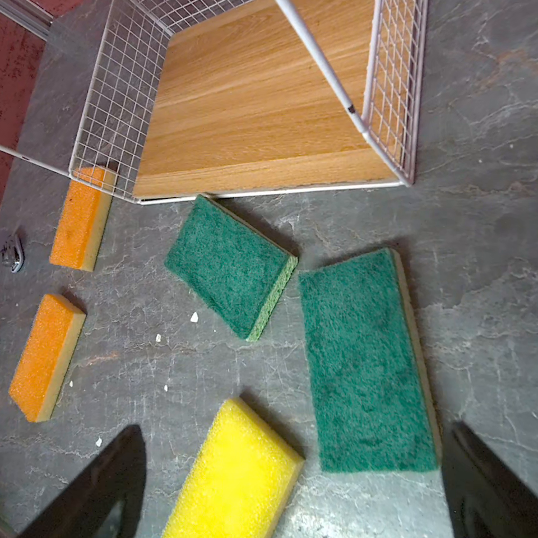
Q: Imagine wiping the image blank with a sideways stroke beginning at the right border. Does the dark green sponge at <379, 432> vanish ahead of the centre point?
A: yes
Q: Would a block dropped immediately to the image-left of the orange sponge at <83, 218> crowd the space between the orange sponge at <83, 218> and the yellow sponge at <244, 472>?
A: no
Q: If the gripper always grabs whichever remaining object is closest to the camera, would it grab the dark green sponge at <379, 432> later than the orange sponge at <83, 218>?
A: no
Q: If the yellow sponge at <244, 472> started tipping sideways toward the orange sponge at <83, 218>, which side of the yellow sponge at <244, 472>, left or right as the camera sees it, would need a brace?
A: left
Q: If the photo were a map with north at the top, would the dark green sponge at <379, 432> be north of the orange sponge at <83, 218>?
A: no
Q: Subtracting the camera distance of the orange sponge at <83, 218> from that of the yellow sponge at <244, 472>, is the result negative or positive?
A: negative
